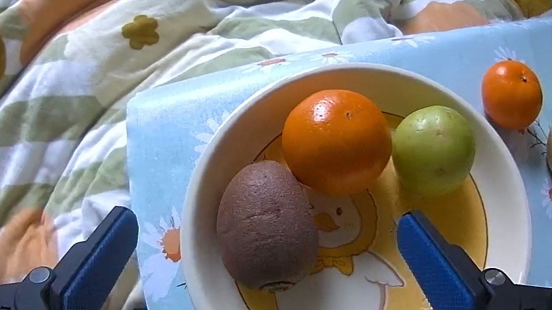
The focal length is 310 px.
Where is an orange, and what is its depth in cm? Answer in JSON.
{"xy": [336, 141], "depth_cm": 14.1}
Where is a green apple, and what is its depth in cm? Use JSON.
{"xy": [434, 151], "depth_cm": 14.1}
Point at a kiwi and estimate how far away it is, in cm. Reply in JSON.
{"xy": [266, 226], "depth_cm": 13.0}
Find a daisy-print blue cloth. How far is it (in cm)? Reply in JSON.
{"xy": [497, 51], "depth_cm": 25.1}
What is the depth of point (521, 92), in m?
0.172
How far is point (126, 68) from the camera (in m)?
0.472
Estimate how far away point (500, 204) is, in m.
0.150
